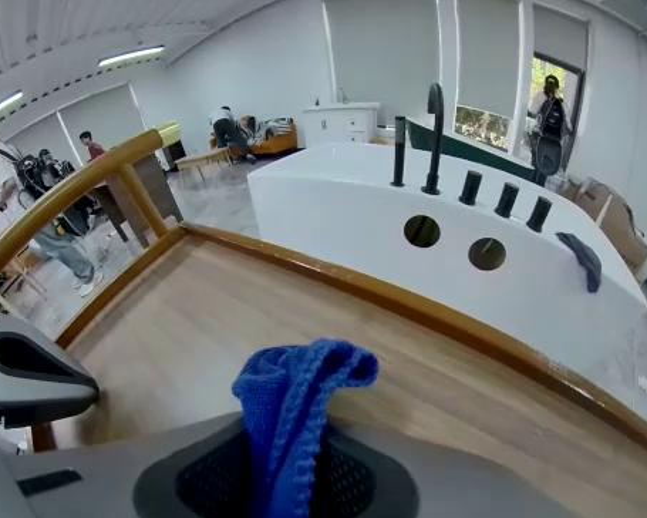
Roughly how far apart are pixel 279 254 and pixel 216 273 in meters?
0.067

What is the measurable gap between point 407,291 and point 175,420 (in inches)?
6.87

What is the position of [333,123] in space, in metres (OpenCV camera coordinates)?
(0.190, -1.913, 2.968)

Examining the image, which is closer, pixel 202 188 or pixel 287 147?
pixel 202 188

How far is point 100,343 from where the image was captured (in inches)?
5.19

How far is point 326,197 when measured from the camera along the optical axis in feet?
2.502

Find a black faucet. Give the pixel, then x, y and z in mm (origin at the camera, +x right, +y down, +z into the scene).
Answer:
[435, 130], at (294, -338, 532)

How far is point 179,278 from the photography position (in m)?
0.194

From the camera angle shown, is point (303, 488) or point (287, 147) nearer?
point (303, 488)

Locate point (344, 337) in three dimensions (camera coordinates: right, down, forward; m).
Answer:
(0.015, 0.050, 0.135)

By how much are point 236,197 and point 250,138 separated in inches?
74.20

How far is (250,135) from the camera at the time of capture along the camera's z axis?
3.562m

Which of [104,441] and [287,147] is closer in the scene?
[104,441]

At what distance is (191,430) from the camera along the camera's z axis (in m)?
0.059

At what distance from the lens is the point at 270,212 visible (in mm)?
931

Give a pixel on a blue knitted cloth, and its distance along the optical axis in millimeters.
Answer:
(293,389), 71 millimeters

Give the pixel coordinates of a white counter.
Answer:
[570,315]

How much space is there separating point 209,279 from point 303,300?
0.098 meters

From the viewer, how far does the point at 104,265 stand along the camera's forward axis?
146.8 cm

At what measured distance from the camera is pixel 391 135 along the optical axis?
320.9cm
